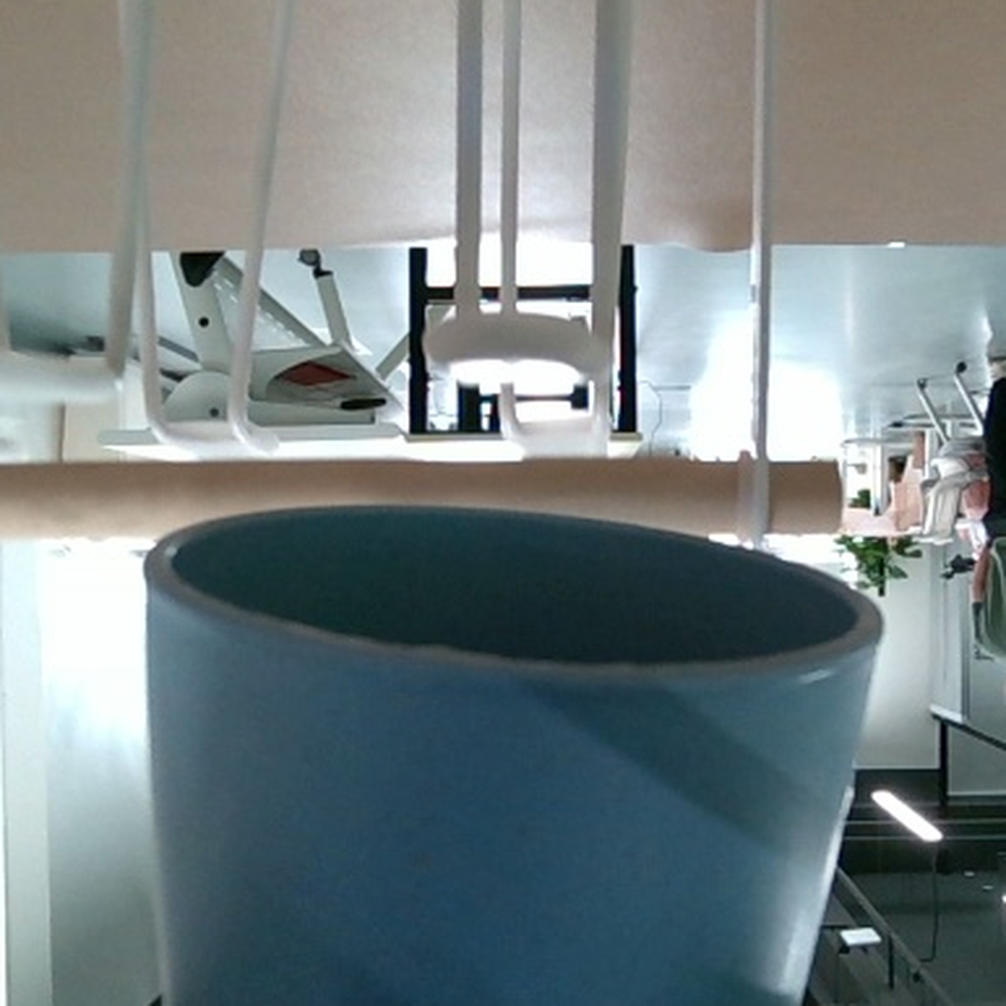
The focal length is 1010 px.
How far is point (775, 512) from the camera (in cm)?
15.8
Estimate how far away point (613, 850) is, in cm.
8.0
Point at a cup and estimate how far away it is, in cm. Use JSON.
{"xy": [501, 775], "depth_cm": 7.7}
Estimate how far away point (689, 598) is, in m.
0.13
